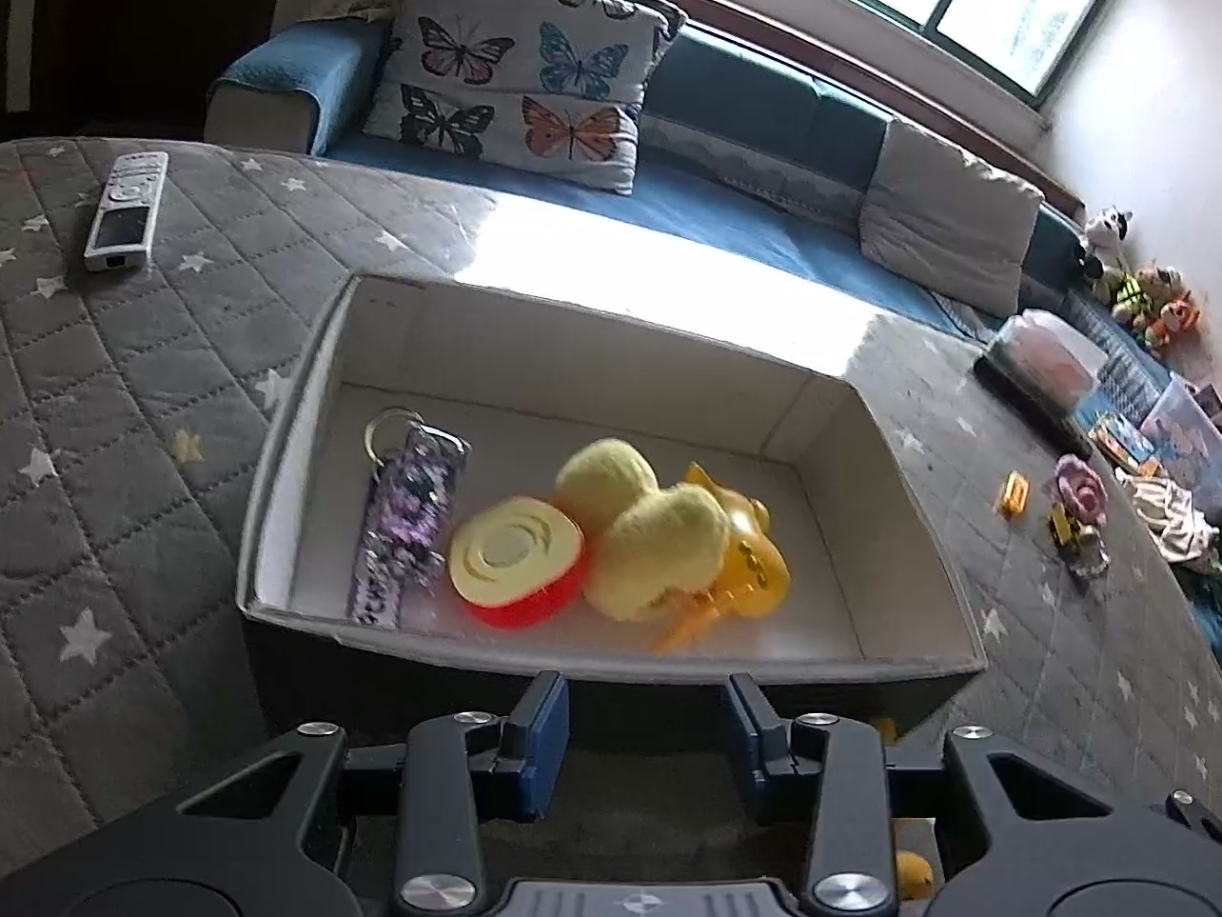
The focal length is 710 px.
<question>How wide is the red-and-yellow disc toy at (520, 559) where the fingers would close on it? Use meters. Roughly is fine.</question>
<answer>0.05 m.</answer>
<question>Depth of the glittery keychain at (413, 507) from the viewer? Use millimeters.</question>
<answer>262 mm.</answer>
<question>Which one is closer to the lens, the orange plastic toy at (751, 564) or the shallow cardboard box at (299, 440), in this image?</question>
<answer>The shallow cardboard box.</answer>
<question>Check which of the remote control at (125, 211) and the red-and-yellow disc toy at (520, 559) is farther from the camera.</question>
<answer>The remote control.</answer>
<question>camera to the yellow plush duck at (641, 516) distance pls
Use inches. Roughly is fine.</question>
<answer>11 in.</answer>
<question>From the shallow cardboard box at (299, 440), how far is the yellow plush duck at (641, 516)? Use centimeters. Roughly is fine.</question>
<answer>13 cm.</answer>
